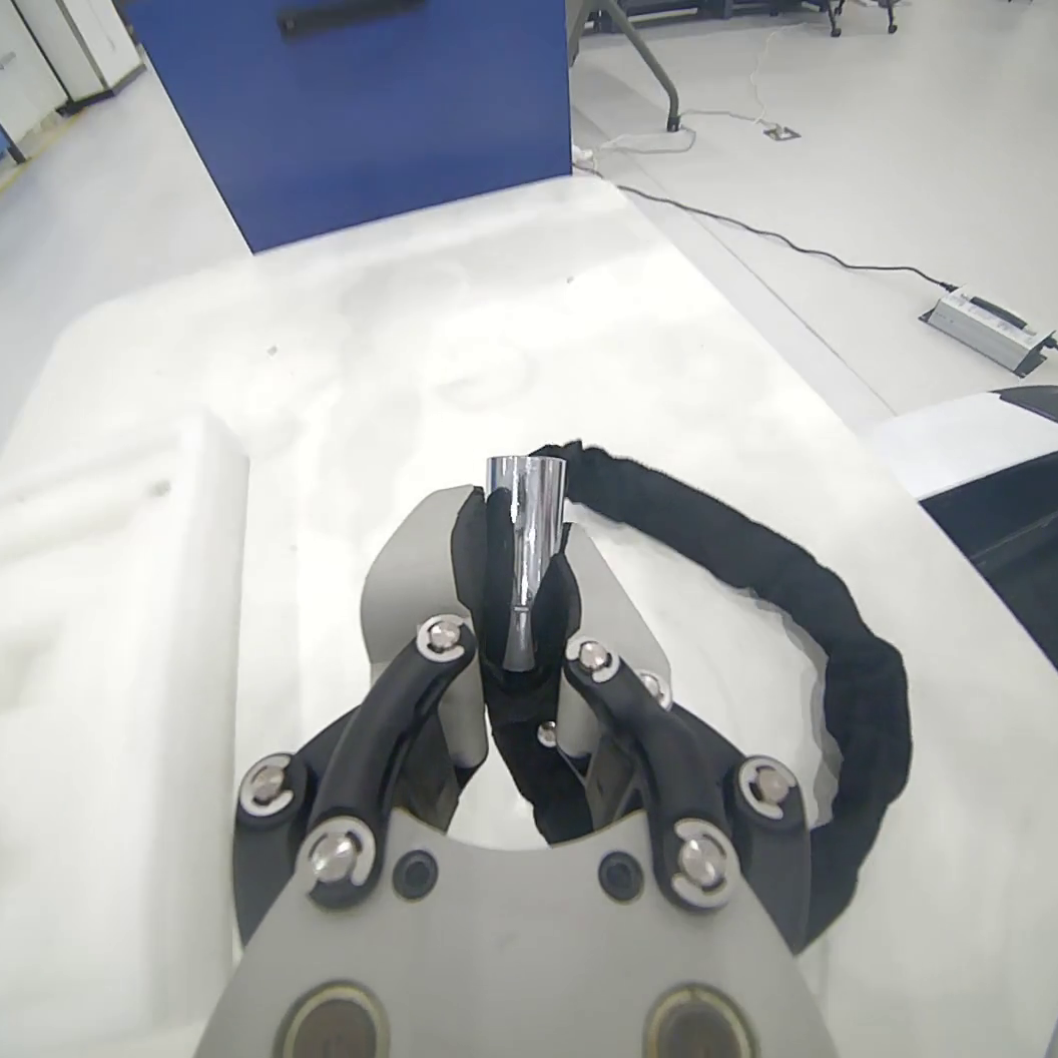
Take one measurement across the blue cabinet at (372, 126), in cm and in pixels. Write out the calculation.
Physical size ≈ 40.8 cm
Edges: (184, 126), (570, 126)
Apparent size = 570 - 184 = 386 px
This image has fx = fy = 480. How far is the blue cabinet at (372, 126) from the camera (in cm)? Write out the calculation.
Distance = focal length × physical size / apparent size = 480 × 40.8 / 386 = 50.7 cm
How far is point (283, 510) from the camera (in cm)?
29.3
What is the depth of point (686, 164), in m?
1.83
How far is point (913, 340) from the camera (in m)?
1.18
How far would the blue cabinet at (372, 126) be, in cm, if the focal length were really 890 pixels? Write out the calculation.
Distance = focal length × physical size / apparent size = 890 × 40.8 / 386 = 94.1 cm
